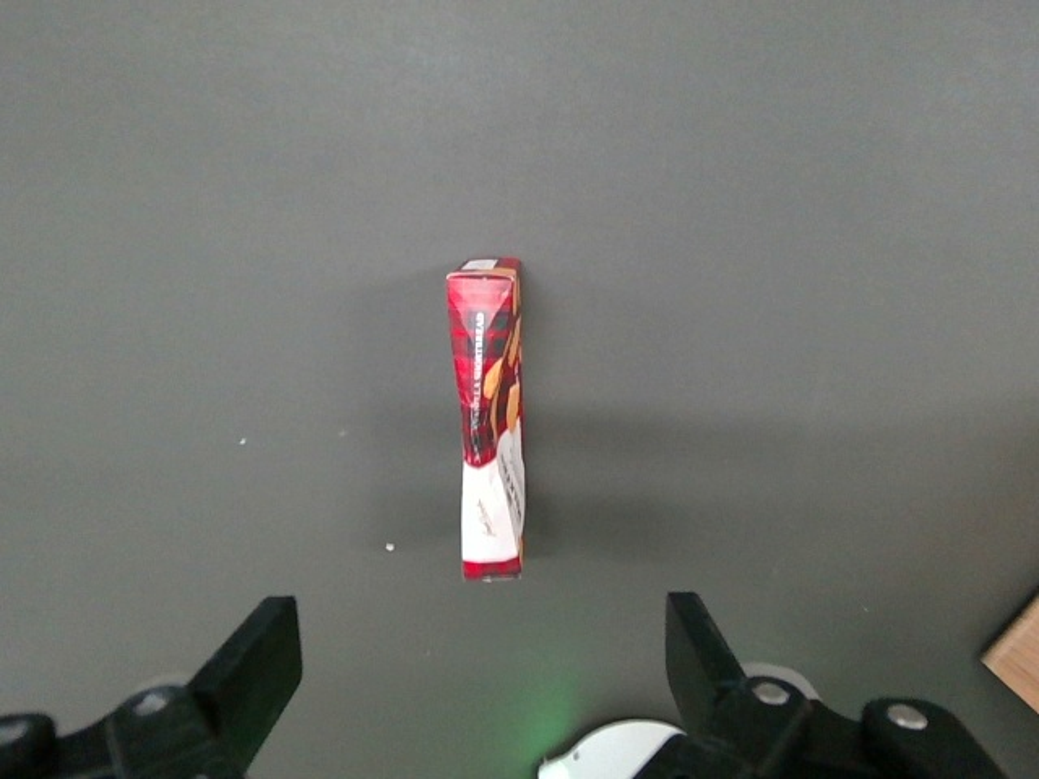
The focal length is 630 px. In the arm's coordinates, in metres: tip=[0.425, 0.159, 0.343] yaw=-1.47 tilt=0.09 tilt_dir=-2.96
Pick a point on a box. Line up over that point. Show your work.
Box: pixel (491, 419)
Spot straight below the gripper: (499, 381)
Gap right in the picture ≈ -0.007 m
Gap up in the picture ≈ -0.028 m
Picture right, in the arm's axes = (cos(yaw), sin(yaw)) = (cos(-1.47), sin(-1.47)) = (0.101, -0.995)
Picture up, in the arm's axes = (-sin(yaw), cos(yaw)) = (0.995, 0.101)
Move = gap right · picture right + gap up · picture up = -0.007 · (0.101, -0.995) + (-0.028) · (0.995, 0.101) = (-0.029, 0.004) m
New position = tip + move = (0.425, 0.159) + (-0.029, 0.004) = (0.396, 0.163) m
Distance to move = √((-0.029)² + 0.004²) = 0.029 m
Lined up to begin with (within 0.02 m)? 0.029 ≥ 0.02, so no
